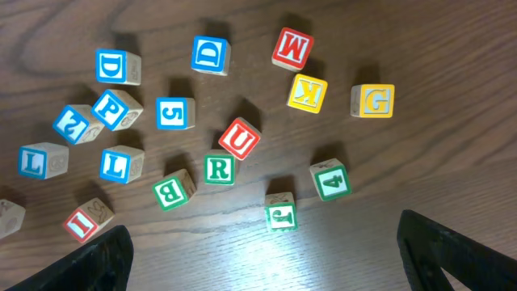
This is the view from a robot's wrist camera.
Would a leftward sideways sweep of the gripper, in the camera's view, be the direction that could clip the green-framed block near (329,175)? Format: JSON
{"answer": "no"}
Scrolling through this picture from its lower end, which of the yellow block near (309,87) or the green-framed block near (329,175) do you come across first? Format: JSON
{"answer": "the green-framed block"}
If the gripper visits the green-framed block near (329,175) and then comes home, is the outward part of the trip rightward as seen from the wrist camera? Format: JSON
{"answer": "yes"}
